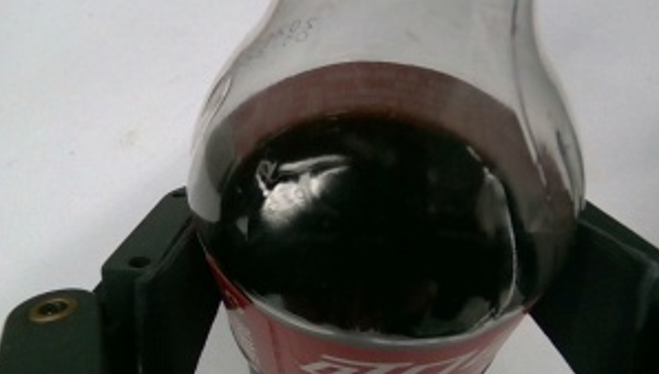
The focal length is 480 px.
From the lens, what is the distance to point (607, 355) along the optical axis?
0.079m

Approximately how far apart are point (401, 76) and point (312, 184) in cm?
2.0

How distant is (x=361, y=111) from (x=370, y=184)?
0.035 ft

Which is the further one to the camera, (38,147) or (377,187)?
(38,147)

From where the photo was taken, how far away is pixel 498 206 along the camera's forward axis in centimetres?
7.0

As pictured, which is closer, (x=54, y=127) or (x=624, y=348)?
(x=624, y=348)

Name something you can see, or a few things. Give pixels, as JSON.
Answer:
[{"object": "clear cola bottle", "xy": [374, 233]}]

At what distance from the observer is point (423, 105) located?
2.70 inches

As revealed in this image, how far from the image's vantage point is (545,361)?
184mm

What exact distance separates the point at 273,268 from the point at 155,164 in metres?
0.192

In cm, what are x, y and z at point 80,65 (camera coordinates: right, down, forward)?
(-14.8, -7.2, 29.0)

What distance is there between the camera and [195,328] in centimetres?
8.7

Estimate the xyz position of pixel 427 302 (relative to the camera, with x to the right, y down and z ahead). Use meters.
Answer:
(0.014, 0.017, 0.069)

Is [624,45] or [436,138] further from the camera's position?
[624,45]

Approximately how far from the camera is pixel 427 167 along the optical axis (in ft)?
0.224

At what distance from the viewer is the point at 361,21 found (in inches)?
2.57

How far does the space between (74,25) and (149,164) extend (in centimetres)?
13.6

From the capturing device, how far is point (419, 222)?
68 millimetres
